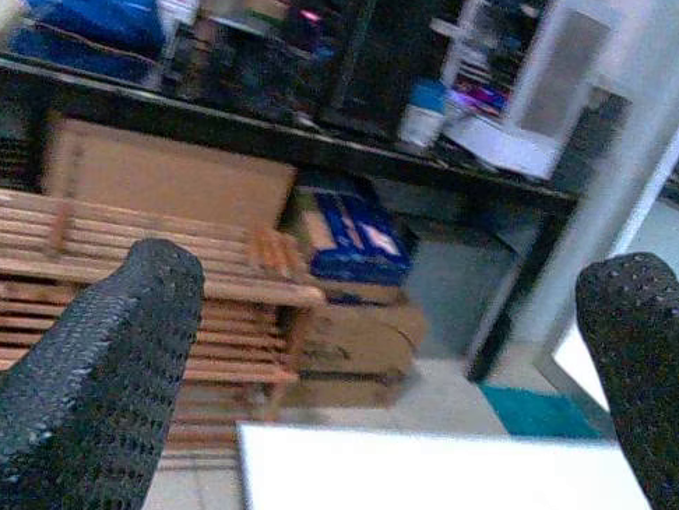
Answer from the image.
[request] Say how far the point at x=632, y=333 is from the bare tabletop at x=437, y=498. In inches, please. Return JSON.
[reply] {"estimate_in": 12.2}
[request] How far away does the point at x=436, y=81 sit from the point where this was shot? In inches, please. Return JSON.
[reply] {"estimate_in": 47.5}
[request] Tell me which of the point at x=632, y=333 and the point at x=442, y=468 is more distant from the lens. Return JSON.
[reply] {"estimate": "point at x=442, y=468"}
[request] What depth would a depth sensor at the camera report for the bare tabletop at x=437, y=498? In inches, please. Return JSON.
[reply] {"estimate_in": 14.2}
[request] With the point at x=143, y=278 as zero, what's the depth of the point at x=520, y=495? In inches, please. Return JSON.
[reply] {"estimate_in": 11.9}
